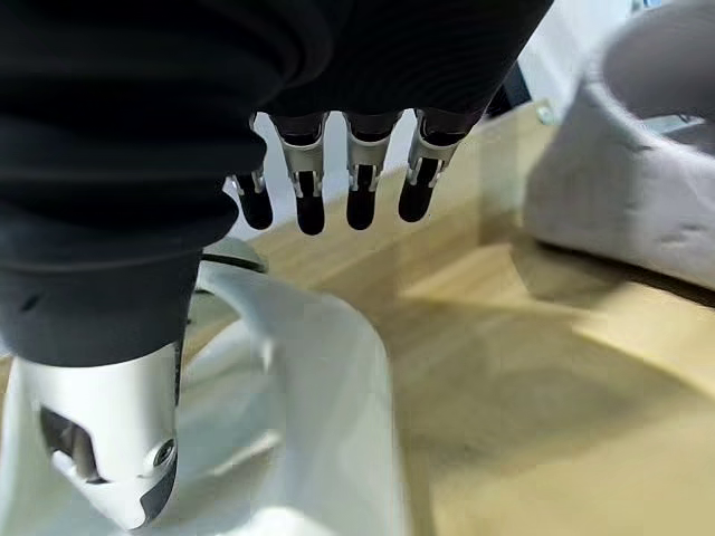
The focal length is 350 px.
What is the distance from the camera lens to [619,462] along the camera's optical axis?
100 millimetres

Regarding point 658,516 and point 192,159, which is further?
point 658,516

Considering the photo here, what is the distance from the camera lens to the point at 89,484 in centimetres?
7.0

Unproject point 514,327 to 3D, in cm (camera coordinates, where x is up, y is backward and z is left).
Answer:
(-1.8, -15.2, -7.5)

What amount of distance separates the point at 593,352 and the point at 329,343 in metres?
0.099

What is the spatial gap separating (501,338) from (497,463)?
5.4 cm

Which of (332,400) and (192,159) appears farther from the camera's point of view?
(332,400)

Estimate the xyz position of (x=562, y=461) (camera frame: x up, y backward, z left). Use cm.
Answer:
(-5.2, -10.5, -6.6)

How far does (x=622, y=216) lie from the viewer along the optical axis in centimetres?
14.4

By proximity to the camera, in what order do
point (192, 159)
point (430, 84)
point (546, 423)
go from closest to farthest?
1. point (192, 159)
2. point (430, 84)
3. point (546, 423)

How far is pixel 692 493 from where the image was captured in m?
0.088

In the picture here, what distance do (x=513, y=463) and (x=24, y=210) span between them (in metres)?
0.130

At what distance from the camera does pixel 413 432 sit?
0.127m

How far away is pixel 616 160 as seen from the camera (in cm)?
13.7

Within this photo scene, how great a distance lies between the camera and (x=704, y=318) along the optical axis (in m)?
0.128

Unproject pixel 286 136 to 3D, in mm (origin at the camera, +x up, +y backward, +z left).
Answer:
(53, -124, 19)

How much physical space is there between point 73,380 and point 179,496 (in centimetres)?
8.2

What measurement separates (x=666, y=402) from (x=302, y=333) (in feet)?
0.413

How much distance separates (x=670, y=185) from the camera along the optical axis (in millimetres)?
126

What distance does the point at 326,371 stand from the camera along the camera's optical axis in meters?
0.138

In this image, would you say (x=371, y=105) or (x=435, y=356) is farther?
(x=435, y=356)

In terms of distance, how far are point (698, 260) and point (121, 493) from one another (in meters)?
0.194

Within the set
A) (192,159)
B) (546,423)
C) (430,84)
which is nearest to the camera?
(192,159)
